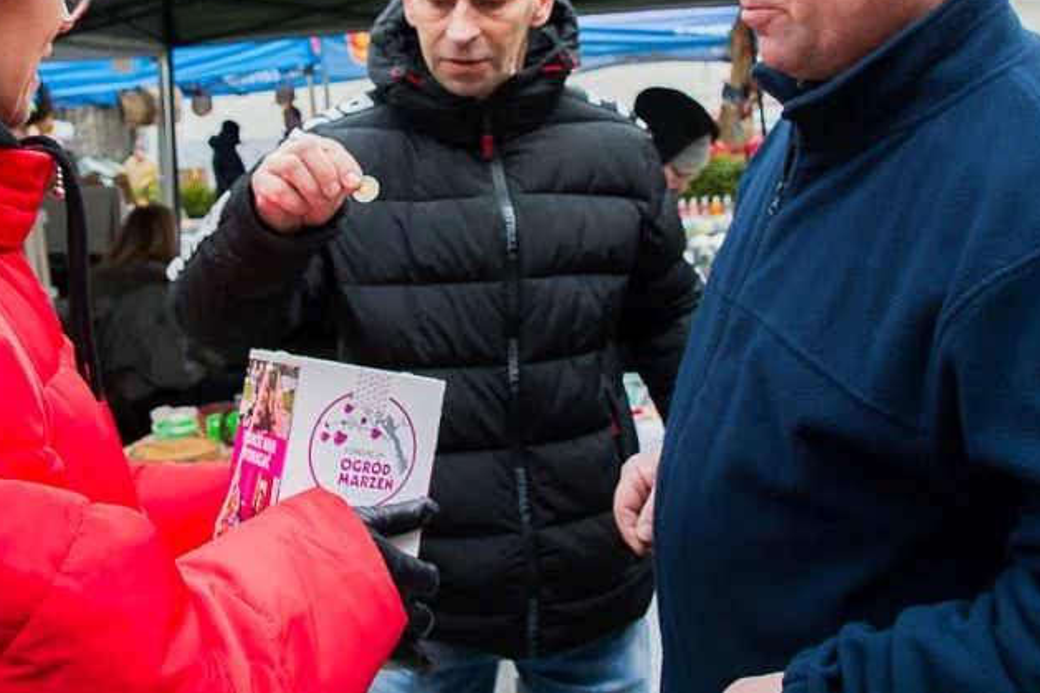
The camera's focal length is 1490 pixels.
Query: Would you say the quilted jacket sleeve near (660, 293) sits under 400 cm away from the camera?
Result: Yes
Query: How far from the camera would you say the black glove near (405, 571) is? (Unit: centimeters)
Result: 119.6 cm, roughly.
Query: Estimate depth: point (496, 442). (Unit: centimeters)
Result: I'd say 178.5 cm.
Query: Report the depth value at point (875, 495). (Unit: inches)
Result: I'd say 44.3 in.
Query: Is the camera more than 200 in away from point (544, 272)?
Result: No
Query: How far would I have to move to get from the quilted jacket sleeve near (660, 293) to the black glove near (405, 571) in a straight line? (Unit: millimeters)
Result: approx 821 mm
